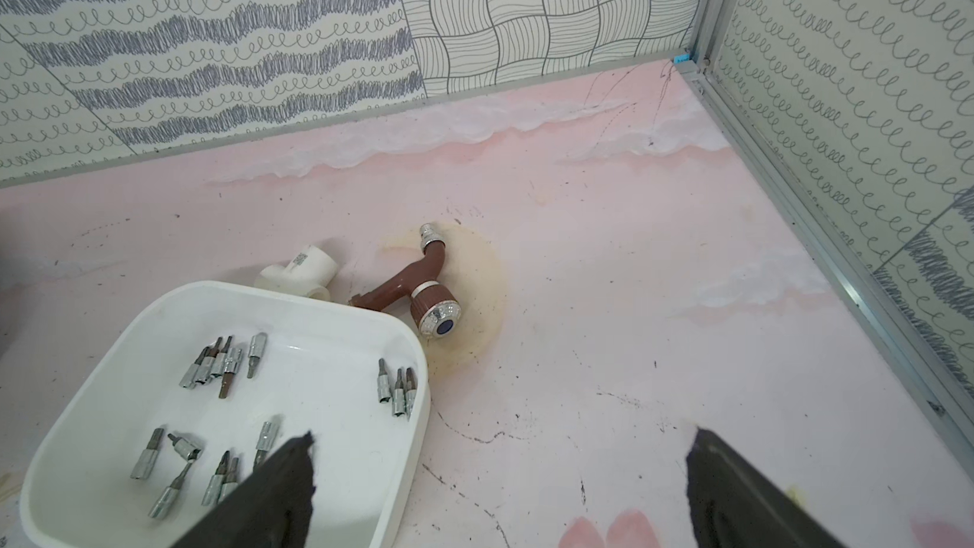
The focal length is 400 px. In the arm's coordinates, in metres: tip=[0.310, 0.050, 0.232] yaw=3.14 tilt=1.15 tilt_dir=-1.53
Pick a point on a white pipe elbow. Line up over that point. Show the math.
White pipe elbow: pixel (302, 272)
Where the gripper would land: (529, 531)
Error right in the picture ≈ -0.192 m
Error up in the picture ≈ 0.173 m
Picture right, in the arm's axes = (cos(yaw), sin(yaw)) = (cos(3.14), sin(3.14)) = (-1.000, 0.002)
Picture up, in the arm's axes = (-sin(yaw), cos(yaw)) = (-0.002, -1.000)
Move = error right × picture right + error up × picture up = -0.192 × (-1.000, 0.002) + 0.173 × (-0.002, -1.000) = (0.192, -0.173) m
New position = tip + move = (0.310, 0.050) + (0.192, -0.173) = (0.502, -0.123) m
Distance to move = √(0.192² + (-0.173)²) = 0.258 m
Lined up before moving (within 0.02 m)? 0.258 ≥ 0.02, so no
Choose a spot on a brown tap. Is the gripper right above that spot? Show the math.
Brown tap: pixel (419, 286)
Where the gripper would land: (529, 531)
Error right in the picture ≈ -0.086 m
Error up in the picture ≈ 0.159 m
Picture right, in the arm's axes = (cos(yaw), sin(yaw)) = (cos(3.14), sin(3.14)) = (-1.000, 0.002)
Picture up, in the arm's axes = (-sin(yaw), cos(yaw)) = (-0.002, -1.000)
Move = error right × picture right + error up × picture up = -0.086 × (-1.000, 0.002) + 0.159 × (-0.002, -1.000) = (0.086, -0.159) m
New position = tip + move = (0.310, 0.050) + (0.086, -0.159) = (0.396, -0.109) m
Distance to move = √(0.086² + (-0.159)²) = 0.181 m
Lined up (within 0.02 m)? 0.181 ≥ 0.02, so no
